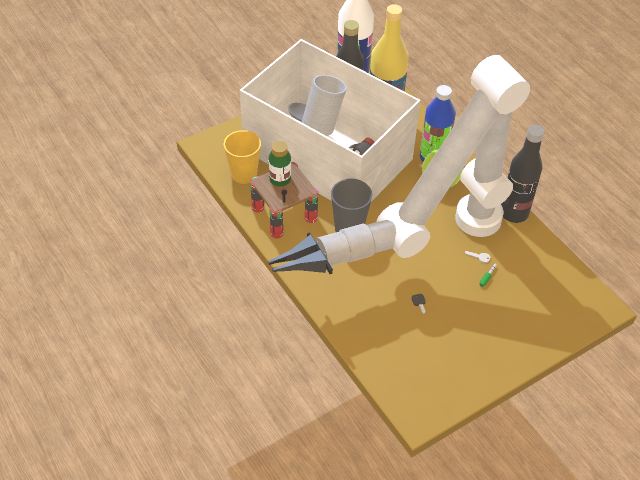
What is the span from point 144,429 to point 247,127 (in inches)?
37.93

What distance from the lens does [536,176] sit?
6.199 ft

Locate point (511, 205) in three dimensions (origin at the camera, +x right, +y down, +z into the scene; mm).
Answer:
(379, -68, 1957)

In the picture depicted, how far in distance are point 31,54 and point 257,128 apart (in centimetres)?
178.5

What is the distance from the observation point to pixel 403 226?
177.7 cm

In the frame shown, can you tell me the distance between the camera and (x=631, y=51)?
357.7cm

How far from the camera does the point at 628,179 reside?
3.181m

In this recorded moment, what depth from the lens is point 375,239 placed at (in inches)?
69.59

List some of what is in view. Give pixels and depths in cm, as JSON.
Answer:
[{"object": "cup", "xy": [242, 155], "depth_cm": 205.2}]

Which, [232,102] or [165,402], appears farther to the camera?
[232,102]

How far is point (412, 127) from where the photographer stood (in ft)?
6.564

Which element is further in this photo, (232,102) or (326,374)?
(232,102)

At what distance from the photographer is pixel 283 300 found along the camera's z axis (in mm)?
2856

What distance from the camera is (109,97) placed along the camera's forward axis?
3.372 m

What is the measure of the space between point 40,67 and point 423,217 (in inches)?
83.57

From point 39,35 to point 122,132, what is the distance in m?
0.604

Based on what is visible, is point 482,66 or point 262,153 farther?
point 262,153

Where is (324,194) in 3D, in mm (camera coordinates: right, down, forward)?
(9, -93, 2018)
